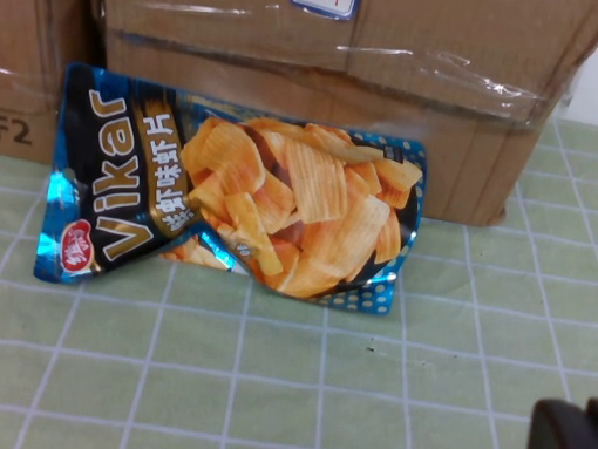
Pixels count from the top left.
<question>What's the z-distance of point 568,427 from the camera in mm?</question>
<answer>101 mm</answer>
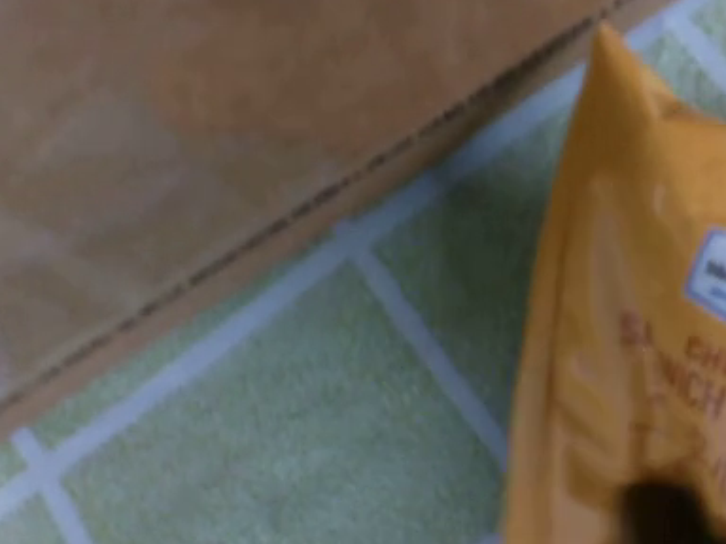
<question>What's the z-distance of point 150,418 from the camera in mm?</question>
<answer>137 mm</answer>
